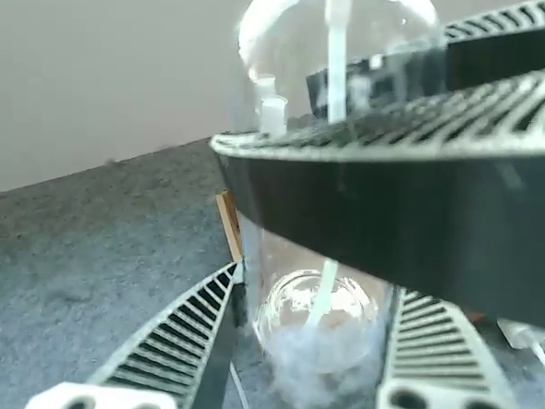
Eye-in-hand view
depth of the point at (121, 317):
11.7 inches
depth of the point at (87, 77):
15.9 inches
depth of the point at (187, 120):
18.2 inches
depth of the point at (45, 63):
15.1 inches
